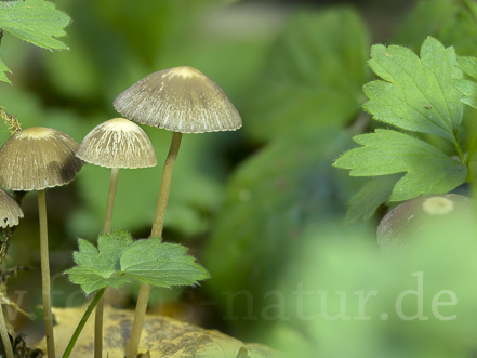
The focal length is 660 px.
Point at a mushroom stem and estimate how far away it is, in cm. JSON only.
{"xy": [153, 234], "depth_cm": 17.8}
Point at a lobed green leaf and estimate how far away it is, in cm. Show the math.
Pixel: (403, 160)
Edges: (348, 150), (465, 179)
Size in the image = sqrt((465 - 348)**2 + (179 - 150)**2) = 121 px
Actual size ~ 3.0 cm
Distance = focal length * actual size / size in the image = 660 * 3.0 / 121 = 16.4 cm
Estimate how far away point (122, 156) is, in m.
0.17
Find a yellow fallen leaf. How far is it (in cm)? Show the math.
Pixel: (155, 341)
Edges: (42, 341), (278, 356)
Size in the image = sqrt((278 - 42)**2 + (356 - 341)**2) = 236 px
Actual size ~ 7.5 cm
Distance = focal length * actual size / size in the image = 660 * 7.5 / 236 = 21.0 cm
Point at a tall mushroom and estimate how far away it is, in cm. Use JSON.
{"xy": [177, 116], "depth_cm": 16.3}
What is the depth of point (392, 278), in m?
0.09
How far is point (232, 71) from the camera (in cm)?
30.4
